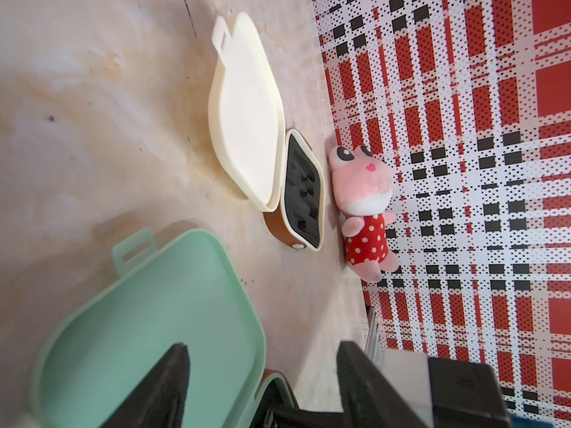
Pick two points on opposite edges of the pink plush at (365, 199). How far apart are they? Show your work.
Actual size ≈ 19.9 cm
Edges: (358, 147), (377, 281)
Size in pixels = √((377 − 358)² + (281 − 147)²) = 135 px
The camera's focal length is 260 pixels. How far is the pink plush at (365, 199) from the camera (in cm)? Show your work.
Distance from the camera = focal length × actual size / size in pixels = 260 × 19.9 / 135 = 38.3 cm
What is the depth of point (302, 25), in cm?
38.0
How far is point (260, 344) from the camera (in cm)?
19.7
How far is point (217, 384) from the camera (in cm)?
15.7
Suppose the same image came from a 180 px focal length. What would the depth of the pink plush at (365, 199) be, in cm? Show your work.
Distance from the camera = focal length × actual size / size in pixels = 180 × 19.9 / 135 = 26.5 cm
